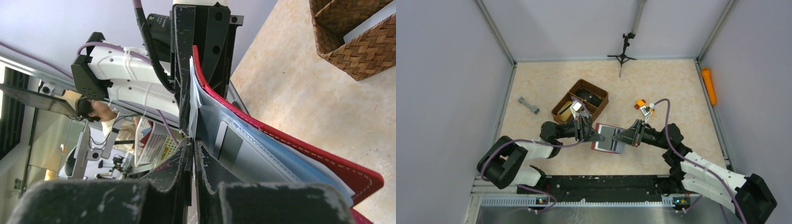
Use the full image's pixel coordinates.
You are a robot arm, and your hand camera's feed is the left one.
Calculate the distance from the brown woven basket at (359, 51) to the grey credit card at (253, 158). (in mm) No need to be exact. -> 233 millimetres
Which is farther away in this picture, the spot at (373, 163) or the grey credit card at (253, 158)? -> the spot at (373, 163)
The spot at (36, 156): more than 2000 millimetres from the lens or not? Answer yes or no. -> yes
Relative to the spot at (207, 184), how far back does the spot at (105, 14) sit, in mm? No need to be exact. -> 575 millimetres
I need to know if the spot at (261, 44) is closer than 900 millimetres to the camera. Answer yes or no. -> yes
